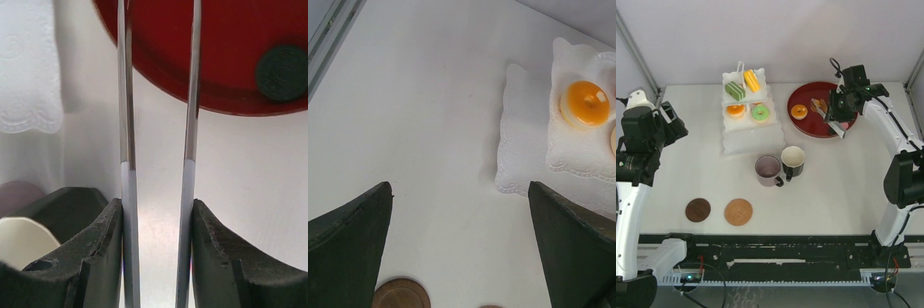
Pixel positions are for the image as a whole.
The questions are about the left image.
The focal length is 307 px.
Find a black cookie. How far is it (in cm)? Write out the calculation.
Position in the image: (283, 71)
Edge pixels: (284, 45), (284, 103)
Apparent size = 103 - 45 = 58 px
Actual size ≈ 4.7 cm
Depth = focal length * actual size / apparent size = 307 * 4.7 / 58 = 24.9 cm
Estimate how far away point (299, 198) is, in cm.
29.2
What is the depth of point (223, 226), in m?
0.106
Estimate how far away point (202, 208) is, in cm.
12.7
